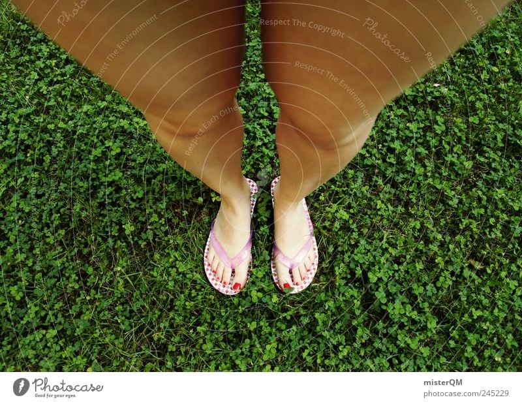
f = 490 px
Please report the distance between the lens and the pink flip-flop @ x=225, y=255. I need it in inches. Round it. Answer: approx. 40 in
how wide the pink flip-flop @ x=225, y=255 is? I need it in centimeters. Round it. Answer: approx. 10 cm
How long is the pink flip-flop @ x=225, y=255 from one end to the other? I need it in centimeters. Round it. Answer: approx. 24 cm
